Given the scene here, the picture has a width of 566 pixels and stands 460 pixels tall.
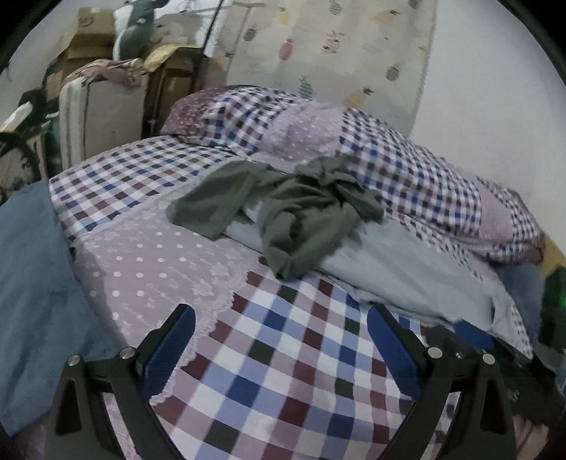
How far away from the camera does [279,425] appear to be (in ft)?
0.434

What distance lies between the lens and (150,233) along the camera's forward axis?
0.951 ft

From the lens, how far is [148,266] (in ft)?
0.778

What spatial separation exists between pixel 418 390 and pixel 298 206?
1.033ft

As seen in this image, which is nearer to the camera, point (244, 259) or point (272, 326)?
point (272, 326)

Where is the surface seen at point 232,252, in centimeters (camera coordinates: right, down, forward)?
(-7.6, 3.3, 32.0)

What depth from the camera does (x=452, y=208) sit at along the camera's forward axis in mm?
625

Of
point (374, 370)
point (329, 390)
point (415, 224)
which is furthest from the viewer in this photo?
point (415, 224)

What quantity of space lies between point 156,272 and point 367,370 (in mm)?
286

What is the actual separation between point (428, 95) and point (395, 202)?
0.767 metres

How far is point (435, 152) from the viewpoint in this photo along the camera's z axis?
0.952 meters

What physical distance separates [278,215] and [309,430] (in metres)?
0.282

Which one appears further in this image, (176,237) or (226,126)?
(226,126)

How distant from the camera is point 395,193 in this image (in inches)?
26.55

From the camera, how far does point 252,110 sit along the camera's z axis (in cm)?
66.0

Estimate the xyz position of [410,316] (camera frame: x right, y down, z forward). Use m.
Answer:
(0.216, 0.141, 0.301)

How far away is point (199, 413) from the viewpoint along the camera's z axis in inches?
4.83

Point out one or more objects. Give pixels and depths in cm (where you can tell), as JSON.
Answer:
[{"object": "rolled checked quilt", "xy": [389, 168], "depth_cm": 64.6}, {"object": "blue garment", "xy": [27, 283]}, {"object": "crumpled dark grey-green garment", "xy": [294, 215], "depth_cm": 33.7}, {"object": "suitcase", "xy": [101, 115]}, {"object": "checked bed sheet", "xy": [283, 354], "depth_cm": 20.2}, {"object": "pale grey-blue garment", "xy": [407, 272], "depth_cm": 37.7}]
